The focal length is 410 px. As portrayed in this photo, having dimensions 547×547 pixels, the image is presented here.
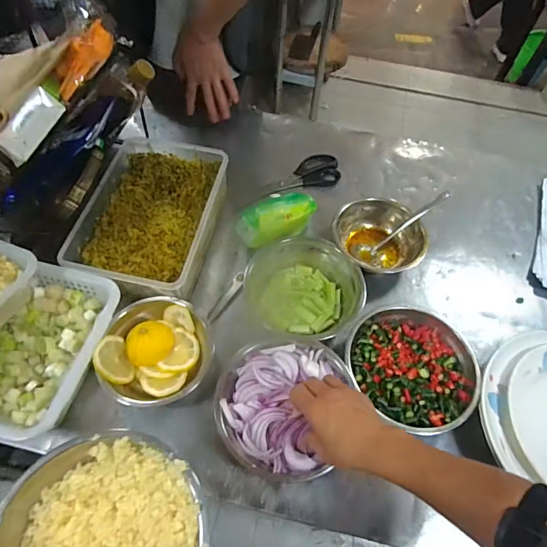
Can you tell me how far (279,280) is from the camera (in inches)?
26.82

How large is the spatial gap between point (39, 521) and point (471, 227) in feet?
2.53

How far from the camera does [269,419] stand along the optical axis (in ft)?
1.75

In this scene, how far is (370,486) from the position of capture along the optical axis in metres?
0.55

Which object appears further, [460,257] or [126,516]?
[460,257]

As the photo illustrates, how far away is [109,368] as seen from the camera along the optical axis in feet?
1.90

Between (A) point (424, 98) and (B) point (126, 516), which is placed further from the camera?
(A) point (424, 98)

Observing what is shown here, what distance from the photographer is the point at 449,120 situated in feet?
6.23

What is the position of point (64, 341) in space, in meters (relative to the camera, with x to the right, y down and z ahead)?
(-0.302, 0.098, 0.588)

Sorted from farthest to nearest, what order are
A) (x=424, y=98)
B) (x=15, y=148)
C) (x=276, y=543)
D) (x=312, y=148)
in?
(x=424, y=98), (x=276, y=543), (x=312, y=148), (x=15, y=148)

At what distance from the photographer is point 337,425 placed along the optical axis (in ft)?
1.46

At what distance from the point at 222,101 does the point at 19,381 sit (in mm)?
640

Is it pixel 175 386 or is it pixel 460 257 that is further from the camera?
pixel 460 257

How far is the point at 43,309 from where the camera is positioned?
0.60 meters

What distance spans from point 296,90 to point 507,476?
1943mm

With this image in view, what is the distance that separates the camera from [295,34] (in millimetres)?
1971

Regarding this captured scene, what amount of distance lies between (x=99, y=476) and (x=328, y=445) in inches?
9.34

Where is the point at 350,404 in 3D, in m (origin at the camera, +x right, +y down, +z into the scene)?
(0.086, 0.147, 0.456)

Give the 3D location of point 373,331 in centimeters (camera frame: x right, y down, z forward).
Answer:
(15.2, 8.8, 62.1)

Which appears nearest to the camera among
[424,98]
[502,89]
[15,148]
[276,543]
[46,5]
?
[15,148]

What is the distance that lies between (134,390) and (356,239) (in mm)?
455

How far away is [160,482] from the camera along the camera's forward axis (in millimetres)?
394

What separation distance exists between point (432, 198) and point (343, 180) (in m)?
0.18
